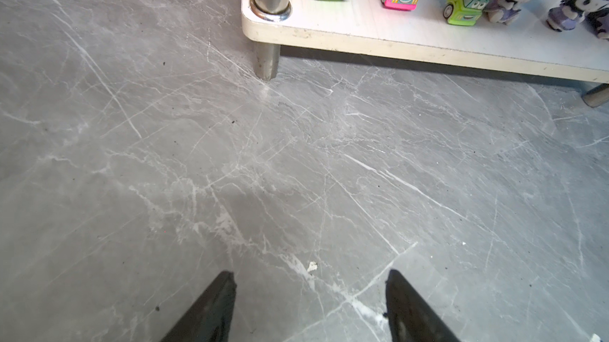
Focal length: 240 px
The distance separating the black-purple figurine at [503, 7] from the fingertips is 290 mm.
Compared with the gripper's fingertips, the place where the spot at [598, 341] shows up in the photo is lower.
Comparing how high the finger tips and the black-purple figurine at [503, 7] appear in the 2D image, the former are lower.
